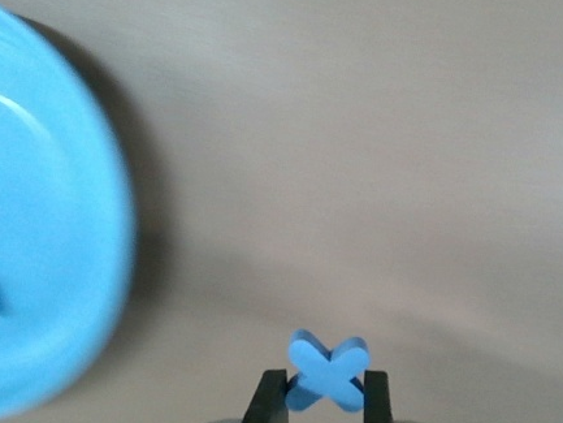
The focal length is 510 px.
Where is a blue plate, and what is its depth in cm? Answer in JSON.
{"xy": [34, 215], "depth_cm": 23.8}
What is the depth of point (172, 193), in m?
0.237
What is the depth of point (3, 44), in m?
0.223
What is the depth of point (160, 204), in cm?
23.8
